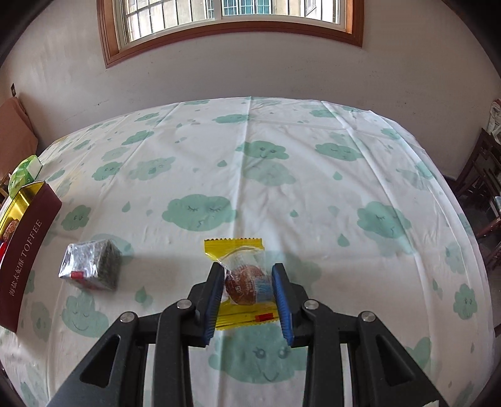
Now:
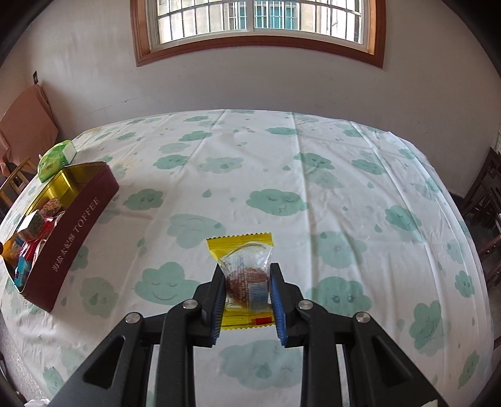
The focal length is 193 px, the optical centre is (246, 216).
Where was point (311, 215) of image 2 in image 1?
[239, 228]
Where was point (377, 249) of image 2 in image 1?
[338, 274]
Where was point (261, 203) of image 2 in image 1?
[178, 216]
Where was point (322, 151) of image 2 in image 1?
[276, 138]
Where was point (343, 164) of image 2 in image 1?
[302, 151]
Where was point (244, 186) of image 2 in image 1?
[165, 194]
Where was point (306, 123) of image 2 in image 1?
[265, 107]
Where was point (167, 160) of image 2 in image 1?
[104, 170]
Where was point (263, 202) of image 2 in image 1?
[181, 214]
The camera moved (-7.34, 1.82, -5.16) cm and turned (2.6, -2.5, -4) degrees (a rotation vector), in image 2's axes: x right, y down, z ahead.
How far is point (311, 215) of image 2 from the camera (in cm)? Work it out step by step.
In image 1: (239, 228)
Lens distortion: small
With the camera's turn undone = (239, 228) rotated by (-2.6, 2.5, 4) degrees = (246, 237)
Parallax in x = 246 - 311 = -65 px
Pixels from centre = 246 - 246 = 0 px
Depth = (focal length * move right - pixels from centre * move ahead) / parallax = (193 * (-7.34) - 0 * (-5.16)) / (-65) = (-1416.62 - 0) / (-65) = -1416.62 / (-65) = 21.8 cm
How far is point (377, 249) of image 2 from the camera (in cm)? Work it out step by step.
In image 1: (338, 274)
Lens distortion: too large to triangulate
Depth: about 17.7 cm
